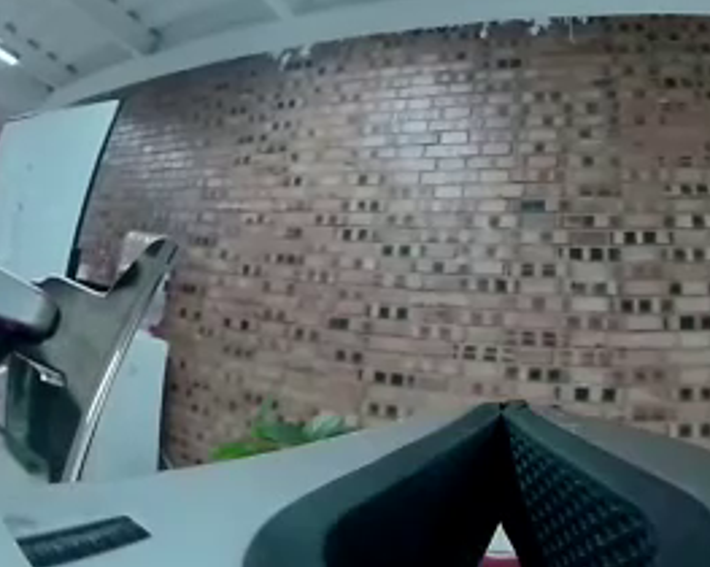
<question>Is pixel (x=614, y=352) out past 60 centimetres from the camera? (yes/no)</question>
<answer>yes</answer>
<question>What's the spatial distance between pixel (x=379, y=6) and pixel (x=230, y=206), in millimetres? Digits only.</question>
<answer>1425</answer>
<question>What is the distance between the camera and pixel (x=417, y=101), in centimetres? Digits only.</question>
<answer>185.6</answer>
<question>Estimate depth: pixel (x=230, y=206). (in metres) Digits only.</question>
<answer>2.318</answer>
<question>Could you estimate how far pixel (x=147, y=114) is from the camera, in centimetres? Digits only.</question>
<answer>296.1</answer>
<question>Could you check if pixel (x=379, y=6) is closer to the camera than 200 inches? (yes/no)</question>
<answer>yes</answer>
